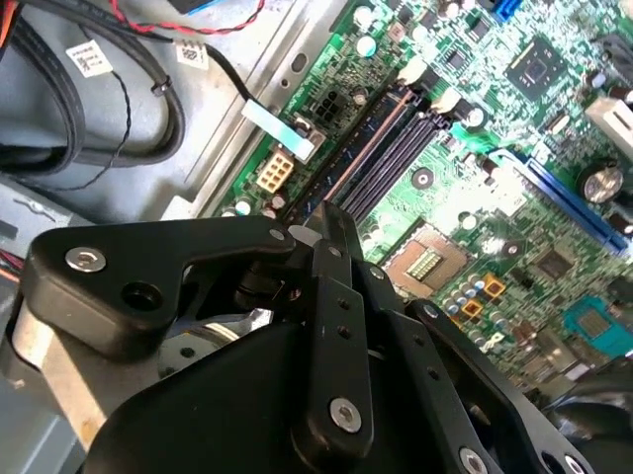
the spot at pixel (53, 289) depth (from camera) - 0.062 meters
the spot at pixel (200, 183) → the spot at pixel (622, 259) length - 0.259 meters
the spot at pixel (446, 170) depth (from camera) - 0.207 meters
